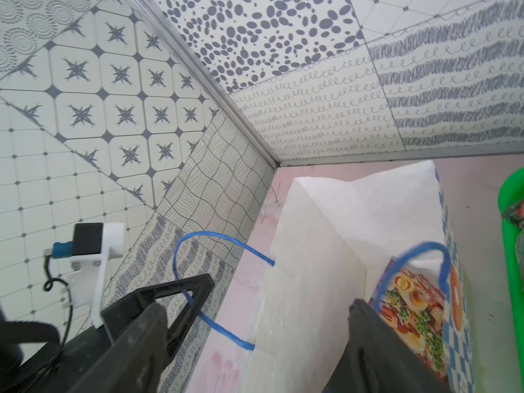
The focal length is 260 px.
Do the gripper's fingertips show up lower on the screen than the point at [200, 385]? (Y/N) N
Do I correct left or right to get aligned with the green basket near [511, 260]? right
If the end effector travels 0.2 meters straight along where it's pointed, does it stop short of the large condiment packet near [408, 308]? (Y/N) N
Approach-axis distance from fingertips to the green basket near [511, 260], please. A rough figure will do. 16 centimeters
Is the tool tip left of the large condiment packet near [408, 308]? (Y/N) Y
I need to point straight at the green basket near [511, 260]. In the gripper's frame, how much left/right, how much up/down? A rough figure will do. 30 centimeters right, 14 centimeters down
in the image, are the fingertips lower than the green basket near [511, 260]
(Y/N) Y
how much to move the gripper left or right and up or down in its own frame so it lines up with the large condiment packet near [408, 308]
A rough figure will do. 18 centimeters right, 18 centimeters down
